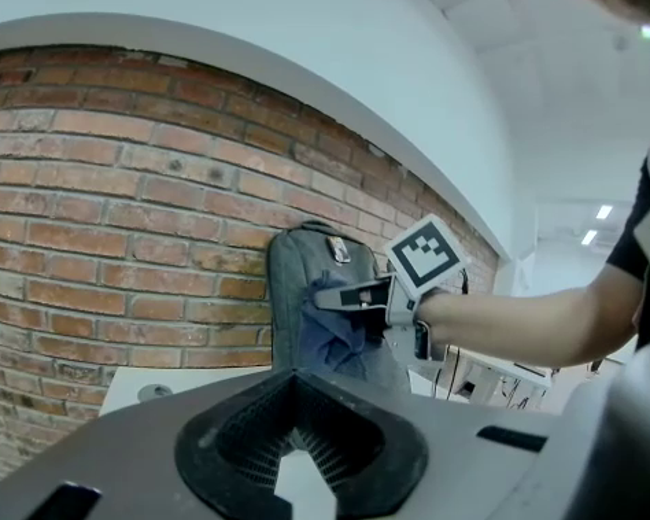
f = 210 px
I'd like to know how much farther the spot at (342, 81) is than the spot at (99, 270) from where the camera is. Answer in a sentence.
In this image, the spot at (342, 81) is behind the spot at (99, 270) by roughly 116 millimeters.
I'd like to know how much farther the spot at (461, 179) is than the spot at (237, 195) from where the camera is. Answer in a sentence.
In this image, the spot at (461, 179) is behind the spot at (237, 195) by roughly 317 millimeters.
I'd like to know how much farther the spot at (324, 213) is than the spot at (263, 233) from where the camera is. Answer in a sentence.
In this image, the spot at (324, 213) is behind the spot at (263, 233) by roughly 93 millimeters.
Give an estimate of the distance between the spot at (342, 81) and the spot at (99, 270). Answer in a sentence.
The vector from the spot at (342, 81) to the spot at (99, 270) has a length of 621 millimeters.
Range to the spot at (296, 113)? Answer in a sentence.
From the viewpoint of this photo, the spot at (296, 113) is 466 millimeters away.
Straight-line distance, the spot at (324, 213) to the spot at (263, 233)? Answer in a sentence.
The distance from the spot at (324, 213) to the spot at (263, 233) is 177 millimeters.
